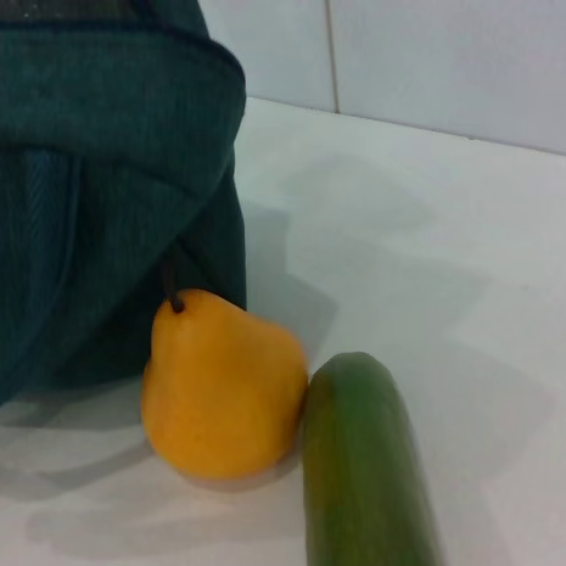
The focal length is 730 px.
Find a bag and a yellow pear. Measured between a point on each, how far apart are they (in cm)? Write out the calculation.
Bag: pixel (28, 151), depth ≈ 22.5 cm
Yellow pear: pixel (225, 377), depth ≈ 27.8 cm
Offset in the image plane ≈ 9.6 cm
Depth offset = 27.8 − 22.5 = 5.3 cm
Straight-line distance = √(offset in the image plane² + depth offset²) = √(9.6² + 5.3²) = 11.0 cm
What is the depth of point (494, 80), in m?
0.450
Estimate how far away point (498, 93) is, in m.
0.454
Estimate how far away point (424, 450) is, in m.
0.293
